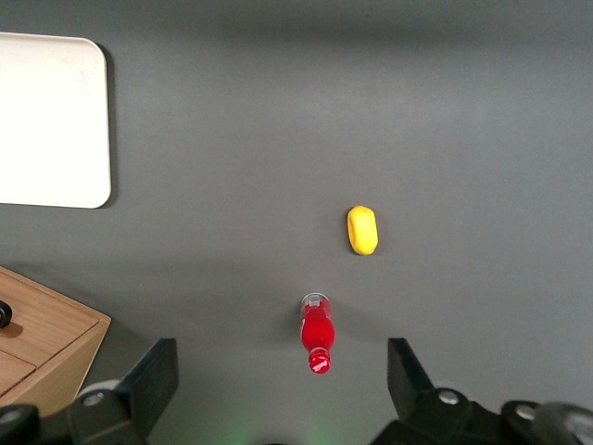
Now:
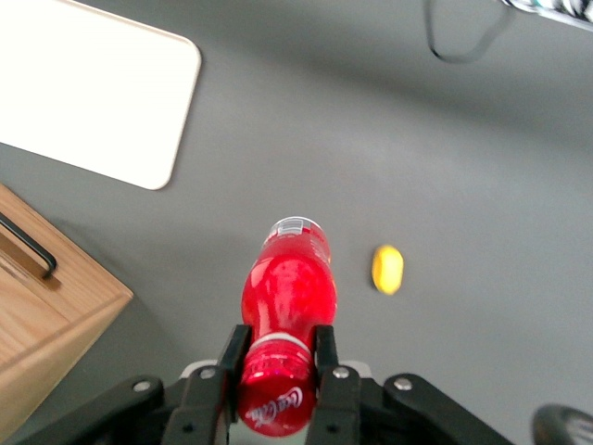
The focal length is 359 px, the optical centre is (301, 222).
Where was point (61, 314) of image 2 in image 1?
[25, 360]
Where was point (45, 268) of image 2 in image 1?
[0, 317]
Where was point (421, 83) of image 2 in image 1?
[348, 20]
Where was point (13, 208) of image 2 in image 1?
out of view
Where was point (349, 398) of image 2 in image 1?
on the gripper
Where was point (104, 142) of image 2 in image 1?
[34, 171]
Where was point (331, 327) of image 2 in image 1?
on the gripper
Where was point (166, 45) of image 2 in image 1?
[65, 51]
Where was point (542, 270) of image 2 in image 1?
[530, 189]
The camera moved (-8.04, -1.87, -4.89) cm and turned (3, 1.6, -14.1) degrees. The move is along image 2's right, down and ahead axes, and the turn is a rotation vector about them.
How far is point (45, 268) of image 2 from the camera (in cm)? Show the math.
In image 1: (0, 317)
Lens distortion: small
Without the rotation = (0, 317) rotated by (-3, -1.6, 14.1) degrees = (-38, 259)
Parallax in x = -38 - 45 = -83 px
Pixels from centre = -38 - 301 = -339 px
Depth = (focal length * move right - pixels from centre * move ahead) / parallax = (359 * (-8.04) - (-339) * (-4.89)) / (-83) = (-2886.36 - 1657.71) / (-83) = -4544.07 / (-83) = 54.7 cm
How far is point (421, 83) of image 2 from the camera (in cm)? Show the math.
In image 1: (348, 20)
Lens distortion: small
Without the rotation = (348, 20) rotated by (-3, -1.6, 14.1) degrees = (381, 60)
Parallax in x = 381 - 421 = -40 px
Pixels from centre = 381 - 301 = 80 px
Depth = (focal length * move right - pixels from centre * move ahead) / parallax = (359 * (-8.04) - 80 * (-4.89)) / (-40) = (-2886.36 - (-391.2)) / (-40) = -2495.16 / (-40) = 62.4 cm
